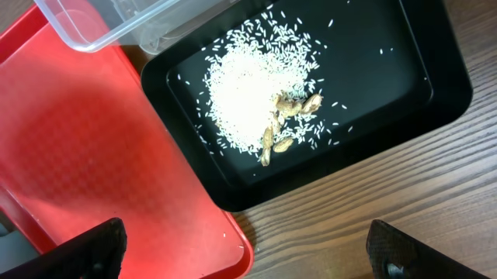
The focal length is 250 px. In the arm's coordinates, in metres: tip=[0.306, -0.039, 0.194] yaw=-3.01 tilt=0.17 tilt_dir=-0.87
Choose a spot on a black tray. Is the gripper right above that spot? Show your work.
Black tray: pixel (402, 88)
Spot straight below the gripper: (263, 121)
Gap right in the picture ~ 0.142 m
Gap up in the picture ~ 0.039 m
Picture right, in the arm's axes = (cos(yaw), sin(yaw)) = (cos(-3.01), sin(-3.01)) = (-0.991, -0.131)
Picture up, in the arm's axes = (-sin(yaw), cos(yaw)) = (0.131, -0.991)
Move = gap right * picture right + gap up * picture up = 0.142 * (-0.991, -0.131) + 0.039 * (0.131, -0.991) = (-0.136, -0.057) m
Target = tip + move = (0.306, -0.039) + (-0.136, -0.057) = (0.170, -0.096) m
Distance to move = sqrt((-0.136)**2 + (-0.057)**2) = 0.147 m
Lined up (within 0.02 m)? 0.147 >= 0.02, so no
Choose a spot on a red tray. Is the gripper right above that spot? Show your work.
Red tray: pixel (94, 165)
Spot straight below the gripper: (263, 121)
Gap right in the picture ~ -0.226 m
Gap up in the picture ~ -0.069 m
Picture right, in the arm's axes = (cos(yaw), sin(yaw)) = (cos(-3.01), sin(-3.01)) = (-0.991, -0.131)
Picture up, in the arm's axes = (-sin(yaw), cos(yaw)) = (0.131, -0.991)
Move = gap right * picture right + gap up * picture up = -0.226 * (-0.991, -0.131) + (-0.069) * (0.131, -0.991) = (0.215, 0.098) m
Target = tip + move = (0.306, -0.039) + (0.215, 0.098) = (0.521, 0.059) m
Distance to move = sqrt(0.215**2 + 0.098**2) = 0.236 m
Lined up (within 0.02 m)? 0.236 >= 0.02, so no
